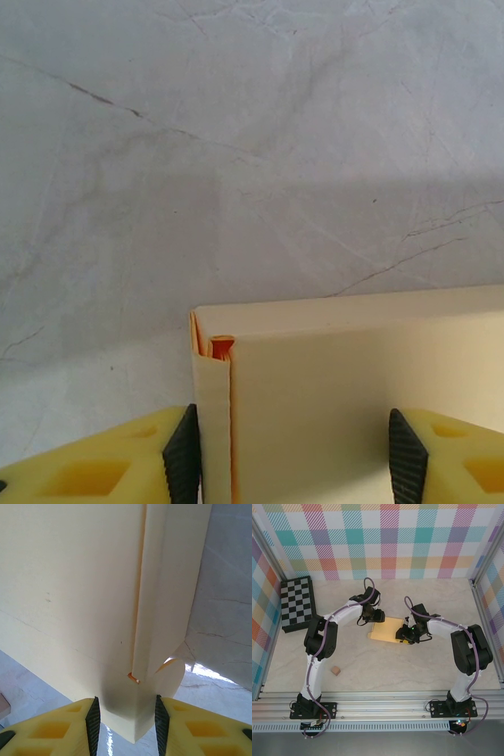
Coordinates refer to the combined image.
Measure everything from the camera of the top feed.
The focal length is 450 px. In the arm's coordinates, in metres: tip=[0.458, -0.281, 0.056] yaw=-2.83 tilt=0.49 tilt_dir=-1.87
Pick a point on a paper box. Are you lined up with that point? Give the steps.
Paper box: pixel (434, 376)
Going straight down, the gripper lands at: (294, 432)
Error right in the image ~ 0.032 m
Error up in the image ~ 0.009 m
Image right, in the arm's axes = (cos(yaw), sin(yaw)) = (cos(-2.83), sin(-2.83)) = (-0.952, -0.307)
Image up, in the arm's axes = (-sin(yaw), cos(yaw)) = (0.307, -0.952)
Move = error right * image right + error up * image up = 0.032 * (-0.952, -0.307) + 0.009 * (0.307, -0.952) = (-0.028, -0.018) m
Target = tip + move = (0.458, -0.281) + (-0.028, -0.018) = (0.430, -0.299) m
Length of the move = sqrt((-0.028)**2 + (-0.018)**2) = 0.033 m
Lined up (within 0.02 m)? 0.033 >= 0.02, so no
